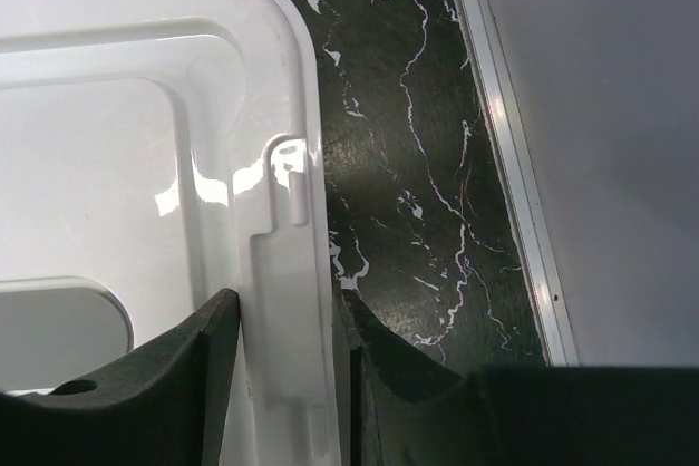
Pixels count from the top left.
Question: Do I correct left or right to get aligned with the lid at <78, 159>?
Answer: The lid at <78, 159>? left.

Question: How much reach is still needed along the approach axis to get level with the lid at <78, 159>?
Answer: About 3.0 centimeters.

